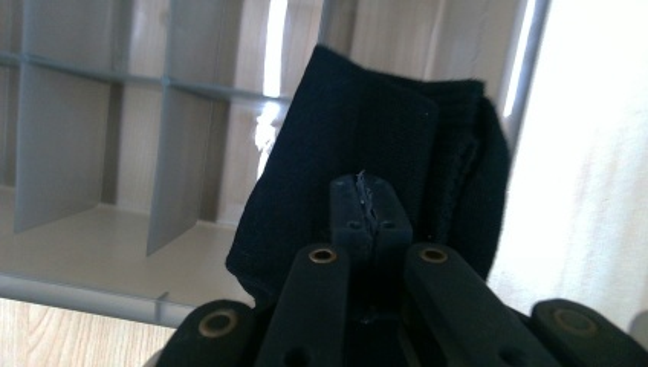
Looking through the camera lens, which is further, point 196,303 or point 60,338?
point 60,338

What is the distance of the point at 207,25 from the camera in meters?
0.158

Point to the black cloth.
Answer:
(367, 146)

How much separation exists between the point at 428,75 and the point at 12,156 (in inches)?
9.37

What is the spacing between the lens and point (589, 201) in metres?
0.180

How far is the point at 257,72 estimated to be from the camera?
17.9cm

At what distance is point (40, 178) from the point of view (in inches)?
5.81

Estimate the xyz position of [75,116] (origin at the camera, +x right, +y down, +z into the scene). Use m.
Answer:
(-0.122, -0.033, 0.161)

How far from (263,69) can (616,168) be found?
7.77 inches

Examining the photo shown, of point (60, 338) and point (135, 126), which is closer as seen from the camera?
point (135, 126)

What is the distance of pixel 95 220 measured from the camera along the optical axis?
16.7 cm

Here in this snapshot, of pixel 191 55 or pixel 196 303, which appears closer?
pixel 196 303

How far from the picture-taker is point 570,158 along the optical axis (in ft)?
0.582

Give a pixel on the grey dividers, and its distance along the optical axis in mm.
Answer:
(173,161), 146 mm

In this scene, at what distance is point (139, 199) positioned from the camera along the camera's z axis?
0.189m

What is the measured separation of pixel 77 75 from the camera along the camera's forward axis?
0.157 meters

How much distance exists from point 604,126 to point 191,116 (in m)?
0.212

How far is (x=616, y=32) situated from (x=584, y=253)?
0.383 ft

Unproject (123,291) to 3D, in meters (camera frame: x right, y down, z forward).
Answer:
(-0.068, 0.036, 0.111)
